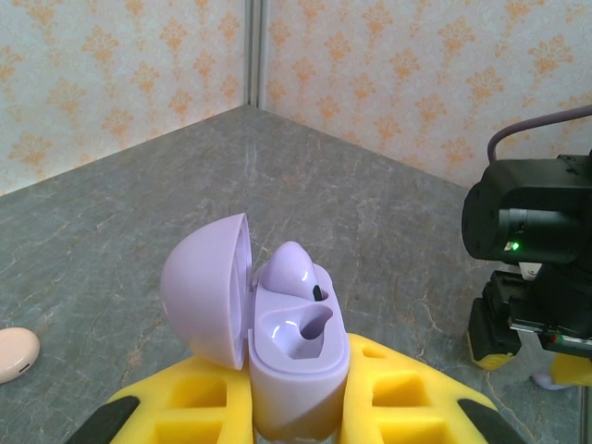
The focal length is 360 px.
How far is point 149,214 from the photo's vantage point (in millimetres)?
500

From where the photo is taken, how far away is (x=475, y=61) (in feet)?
1.951

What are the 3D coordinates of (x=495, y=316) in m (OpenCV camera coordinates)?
(0.180, 0.083, 0.318)

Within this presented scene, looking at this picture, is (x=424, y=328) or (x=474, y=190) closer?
(x=474, y=190)

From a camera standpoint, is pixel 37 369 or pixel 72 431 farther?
pixel 37 369

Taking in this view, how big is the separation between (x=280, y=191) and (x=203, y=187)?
0.121 metres

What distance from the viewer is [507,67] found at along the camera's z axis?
57.4 cm

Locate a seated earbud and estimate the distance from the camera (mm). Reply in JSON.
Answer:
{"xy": [294, 270], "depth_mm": 86}

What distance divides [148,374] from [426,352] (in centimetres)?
27.1

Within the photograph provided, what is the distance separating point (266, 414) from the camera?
0.227 ft

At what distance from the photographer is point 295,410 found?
67mm

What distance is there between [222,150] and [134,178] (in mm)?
167

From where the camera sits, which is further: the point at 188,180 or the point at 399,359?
the point at 188,180

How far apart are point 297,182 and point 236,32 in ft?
1.311

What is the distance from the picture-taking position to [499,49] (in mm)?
569

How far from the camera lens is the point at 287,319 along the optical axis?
0.080 meters

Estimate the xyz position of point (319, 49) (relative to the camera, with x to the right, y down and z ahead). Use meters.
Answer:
(0.058, -0.355, 0.741)

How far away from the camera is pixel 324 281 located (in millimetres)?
92

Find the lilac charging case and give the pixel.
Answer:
(298, 355)
